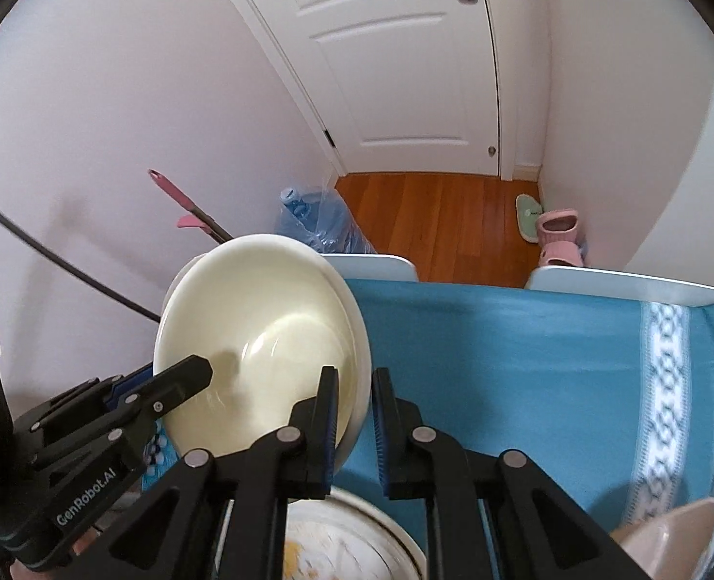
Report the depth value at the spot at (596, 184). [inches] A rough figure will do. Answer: 17 in
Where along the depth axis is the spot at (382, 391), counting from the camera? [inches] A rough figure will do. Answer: 4 in
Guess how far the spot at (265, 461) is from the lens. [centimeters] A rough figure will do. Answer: 6 cm
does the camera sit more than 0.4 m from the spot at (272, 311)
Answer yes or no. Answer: no
